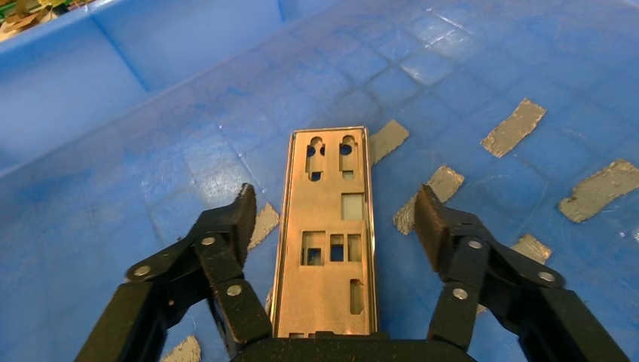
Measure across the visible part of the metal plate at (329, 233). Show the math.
True span ≈ 5.3 cm
Opposite edges: (280, 234), (373, 230)
Span in pixels = √((373 − 280)² + (234 − 230)²) = 93 px
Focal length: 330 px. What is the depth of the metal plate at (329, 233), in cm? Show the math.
Distance from the camera = focal length × true span / span in pixels = 330 × 5.3 / 93 = 18.8 cm
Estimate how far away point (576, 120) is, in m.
0.21
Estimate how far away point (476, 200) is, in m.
0.19
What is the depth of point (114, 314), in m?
0.09
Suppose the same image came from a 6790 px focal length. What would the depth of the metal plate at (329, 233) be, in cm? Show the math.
Distance from the camera = focal length × true span / span in pixels = 6790 × 5.3 / 93 = 387.0 cm
